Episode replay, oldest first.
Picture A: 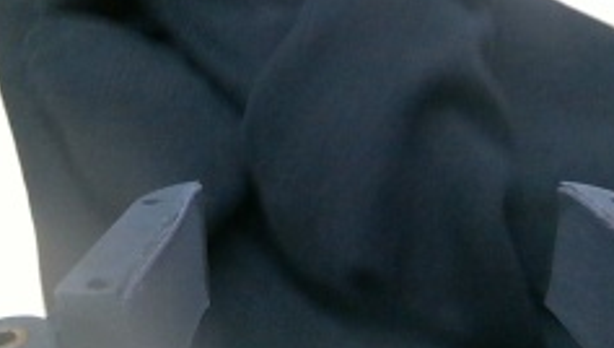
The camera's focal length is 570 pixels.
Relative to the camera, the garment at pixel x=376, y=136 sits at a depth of 0.126 m.
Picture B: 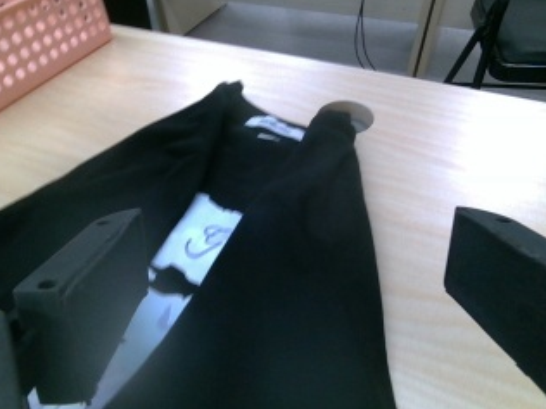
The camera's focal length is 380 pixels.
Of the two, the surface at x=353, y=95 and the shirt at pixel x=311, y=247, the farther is the surface at x=353, y=95.
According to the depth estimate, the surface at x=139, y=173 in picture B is 0.281 m from the camera.
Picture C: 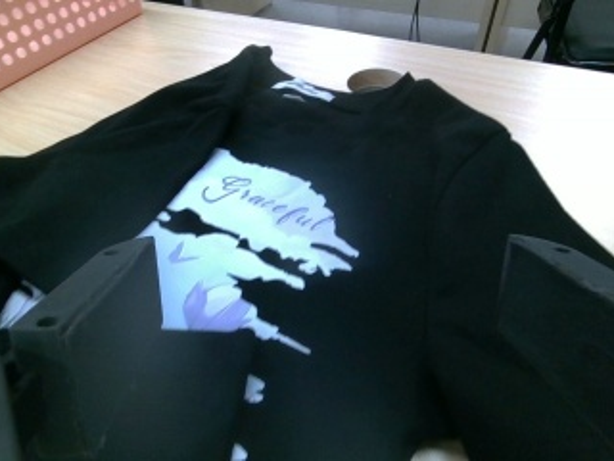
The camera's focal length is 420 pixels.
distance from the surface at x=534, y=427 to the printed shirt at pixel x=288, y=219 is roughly 0.154 m
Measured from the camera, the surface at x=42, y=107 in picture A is 0.177 m away.
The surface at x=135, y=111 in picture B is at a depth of 0.358 m.
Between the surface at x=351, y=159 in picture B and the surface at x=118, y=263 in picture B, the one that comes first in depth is the surface at x=118, y=263 in picture B.
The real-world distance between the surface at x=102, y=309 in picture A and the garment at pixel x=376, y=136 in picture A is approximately 0.076 m.
